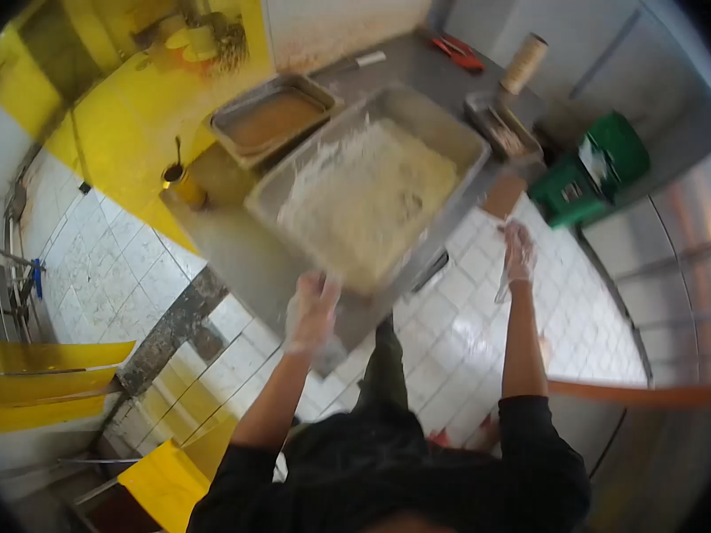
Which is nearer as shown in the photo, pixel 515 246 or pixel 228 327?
pixel 515 246

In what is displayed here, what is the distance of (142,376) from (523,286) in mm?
1692

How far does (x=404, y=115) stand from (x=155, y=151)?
0.702 meters

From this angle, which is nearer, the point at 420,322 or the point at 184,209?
the point at 184,209

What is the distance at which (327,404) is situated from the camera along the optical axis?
122.0 cm

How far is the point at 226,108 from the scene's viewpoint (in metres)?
0.587

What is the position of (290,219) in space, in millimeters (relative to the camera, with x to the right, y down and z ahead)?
(-150, -108, 617)

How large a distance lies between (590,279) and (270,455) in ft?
7.162

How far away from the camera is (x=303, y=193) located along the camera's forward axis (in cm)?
62.1

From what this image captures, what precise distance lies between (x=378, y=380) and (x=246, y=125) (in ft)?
2.546

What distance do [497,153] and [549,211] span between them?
4.033 feet

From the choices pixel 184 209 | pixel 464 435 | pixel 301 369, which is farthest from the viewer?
pixel 464 435

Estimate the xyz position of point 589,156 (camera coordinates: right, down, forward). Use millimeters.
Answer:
(1319, -616, 1012)

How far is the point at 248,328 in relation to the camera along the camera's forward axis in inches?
50.24

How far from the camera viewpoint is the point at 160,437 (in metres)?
0.967

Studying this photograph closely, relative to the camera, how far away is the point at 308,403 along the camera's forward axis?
4.068 ft

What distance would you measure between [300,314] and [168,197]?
1.674ft

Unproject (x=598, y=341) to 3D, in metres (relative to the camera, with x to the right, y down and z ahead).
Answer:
(1.843, 0.563, 1.386)

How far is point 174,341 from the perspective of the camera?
1182 mm

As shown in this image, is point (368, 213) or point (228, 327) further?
point (228, 327)

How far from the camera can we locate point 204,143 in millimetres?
593

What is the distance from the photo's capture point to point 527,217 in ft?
5.285

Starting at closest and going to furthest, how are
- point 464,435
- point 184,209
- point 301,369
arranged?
1. point 301,369
2. point 184,209
3. point 464,435
